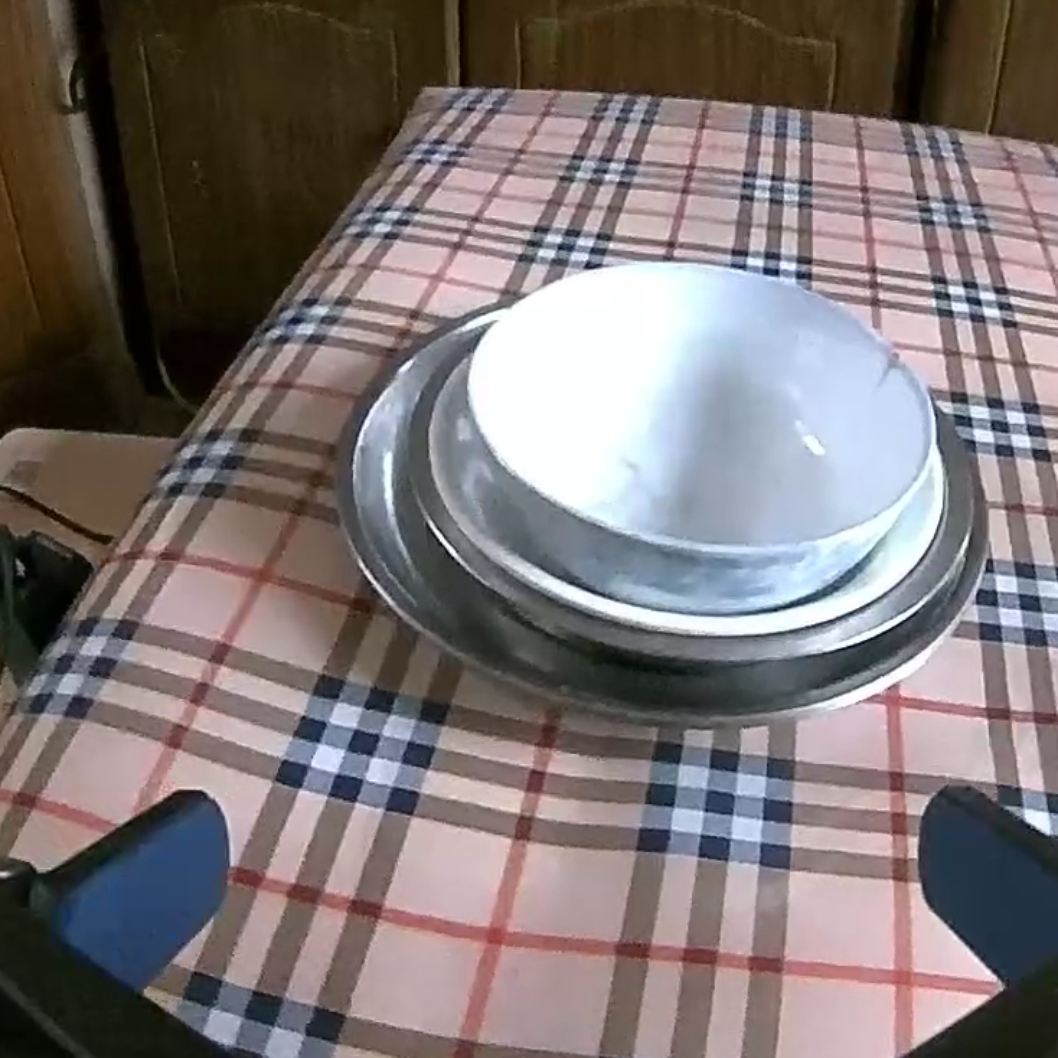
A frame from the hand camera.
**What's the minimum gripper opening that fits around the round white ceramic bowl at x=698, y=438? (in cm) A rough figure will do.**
12 cm

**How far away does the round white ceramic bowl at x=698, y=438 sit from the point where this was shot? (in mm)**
343 mm

